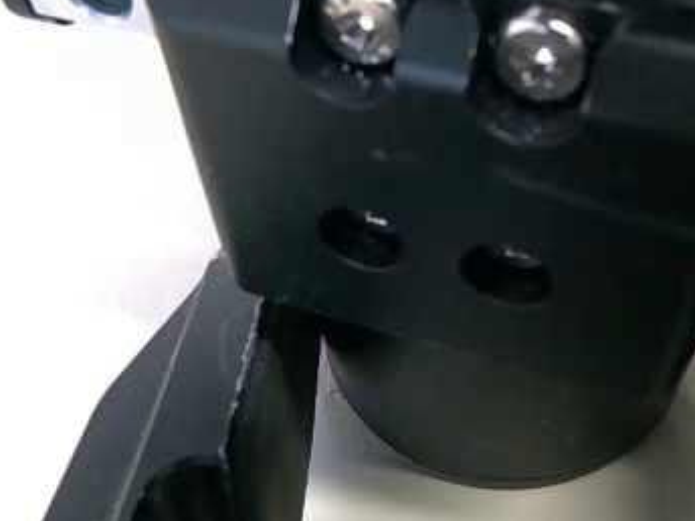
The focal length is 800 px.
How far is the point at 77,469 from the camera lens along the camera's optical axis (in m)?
0.063

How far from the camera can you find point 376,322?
0.061m

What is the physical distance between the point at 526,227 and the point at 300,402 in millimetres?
34

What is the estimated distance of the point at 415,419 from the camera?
8.0 cm

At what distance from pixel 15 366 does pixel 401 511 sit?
2.02 inches

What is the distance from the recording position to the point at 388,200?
5.3 centimetres

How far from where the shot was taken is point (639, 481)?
89 millimetres

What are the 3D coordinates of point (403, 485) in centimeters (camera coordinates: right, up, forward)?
(0.6, -2.5, 9.3)

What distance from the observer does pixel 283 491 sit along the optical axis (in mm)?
72

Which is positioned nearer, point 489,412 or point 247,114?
point 247,114

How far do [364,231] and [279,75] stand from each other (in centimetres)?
1.4

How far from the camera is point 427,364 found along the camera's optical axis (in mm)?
72

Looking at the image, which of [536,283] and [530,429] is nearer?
[536,283]

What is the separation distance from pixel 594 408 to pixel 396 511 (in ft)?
0.095

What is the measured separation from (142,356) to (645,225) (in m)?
0.043

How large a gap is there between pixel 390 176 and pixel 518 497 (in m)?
0.053

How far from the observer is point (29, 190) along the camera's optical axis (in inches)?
4.84

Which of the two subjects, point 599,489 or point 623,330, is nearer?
point 623,330

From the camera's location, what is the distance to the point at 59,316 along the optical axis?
10.9cm

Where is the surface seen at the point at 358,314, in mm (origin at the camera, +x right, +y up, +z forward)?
(1, -4, 61)

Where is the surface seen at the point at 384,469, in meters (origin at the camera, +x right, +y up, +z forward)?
(0.004, -0.024, 0.094)
